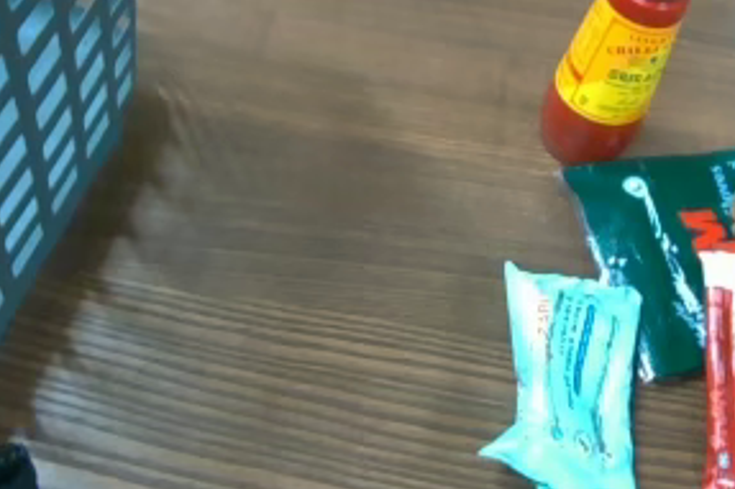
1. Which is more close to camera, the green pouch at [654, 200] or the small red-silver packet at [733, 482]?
the small red-silver packet
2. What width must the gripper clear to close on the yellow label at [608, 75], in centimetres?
5.4 centimetres
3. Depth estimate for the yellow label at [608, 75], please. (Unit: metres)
0.468 metres
